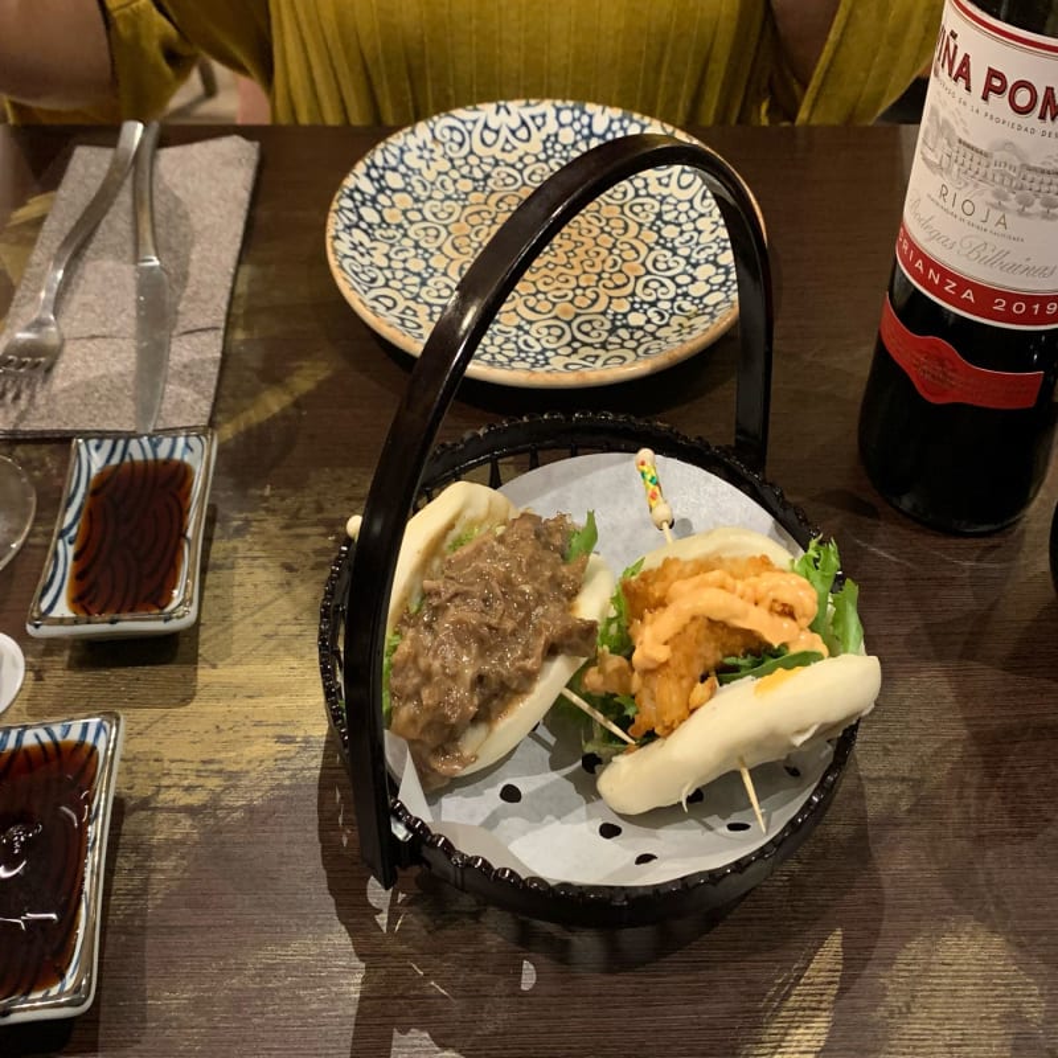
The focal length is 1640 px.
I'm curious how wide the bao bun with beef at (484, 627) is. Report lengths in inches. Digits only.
2.8

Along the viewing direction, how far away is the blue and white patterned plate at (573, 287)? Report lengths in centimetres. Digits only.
78.8

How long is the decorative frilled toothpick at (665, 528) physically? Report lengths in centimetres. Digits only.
15.1

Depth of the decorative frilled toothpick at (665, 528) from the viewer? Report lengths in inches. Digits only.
24.1

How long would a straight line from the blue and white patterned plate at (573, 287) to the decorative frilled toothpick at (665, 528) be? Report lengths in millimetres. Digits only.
212

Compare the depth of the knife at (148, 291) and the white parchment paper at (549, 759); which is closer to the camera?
white parchment paper

